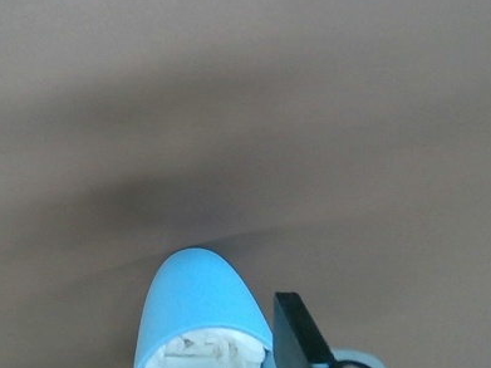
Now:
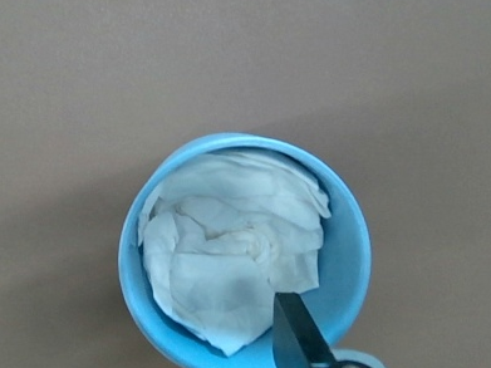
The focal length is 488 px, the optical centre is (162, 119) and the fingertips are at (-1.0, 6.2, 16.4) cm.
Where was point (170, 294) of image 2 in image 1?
out of view
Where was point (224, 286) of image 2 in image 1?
out of view
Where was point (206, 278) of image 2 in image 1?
out of view
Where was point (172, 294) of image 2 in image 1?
out of view
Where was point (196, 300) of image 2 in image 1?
out of view
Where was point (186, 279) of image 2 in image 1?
out of view
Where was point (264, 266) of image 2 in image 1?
[223, 364]
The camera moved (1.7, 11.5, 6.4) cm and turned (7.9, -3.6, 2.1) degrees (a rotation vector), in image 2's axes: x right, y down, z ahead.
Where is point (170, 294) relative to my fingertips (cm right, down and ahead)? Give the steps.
Match in image 1: out of view, so can't triangulate
Depth by eye ≈ 17.3 cm
Right of the camera = (x - centre x) · depth / focal length = (170 - 162) · 17.3 / 488 = 0.3 cm
Down from the camera = (y - centre y) · depth / focal length = (294 - 119) · 17.3 / 488 = 6.2 cm
Offset = (right, down, depth) - fingertips = (0.3, 6.2, 17.3) - (-1.0, 6.2, 16.4) = (1.3, 0.0, 0.9) cm
Would closing now pinch that exact spot? maybe
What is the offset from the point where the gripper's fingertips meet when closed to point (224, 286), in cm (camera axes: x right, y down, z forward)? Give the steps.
Match in image 1: out of view, so can't triangulate
Depth by eye ≈ 17.7 cm
Right of the camera = (x - centre x) · depth / focal length = (224 - 162) · 17.7 / 488 = 2.2 cm
Down from the camera = (y - centre y) · depth / focal length = (286 - 119) · 17.7 / 488 = 6.1 cm
Offset = (right, down, depth) - fingertips = (2.2, 6.1, 17.7) - (-1.0, 6.2, 16.4) = (3.2, -0.1, 1.3) cm
Would closing now pinch that exact spot? maybe
